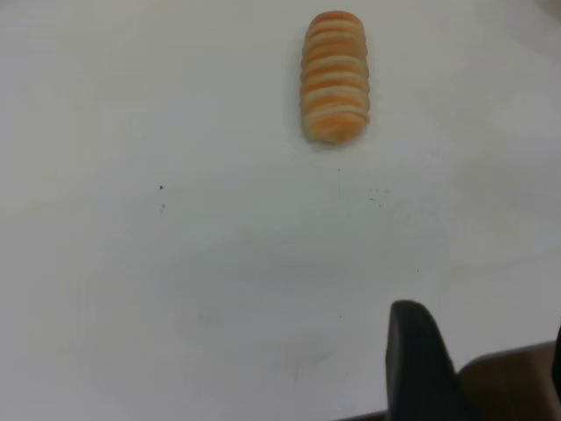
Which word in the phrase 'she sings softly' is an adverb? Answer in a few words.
The word 'softly'
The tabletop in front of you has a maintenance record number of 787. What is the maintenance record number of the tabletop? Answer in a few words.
Number 787
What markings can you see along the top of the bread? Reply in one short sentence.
A row of pale grooves runs across the golden-brown bread.
Looking at this photo, what's the depth of the long bread at (334, 77)?
0.493 m
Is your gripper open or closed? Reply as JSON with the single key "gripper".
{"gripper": "open"}
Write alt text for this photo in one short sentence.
A small golden-brown loaf lies on a white tabletop, with black gripper fingers at the lower right.
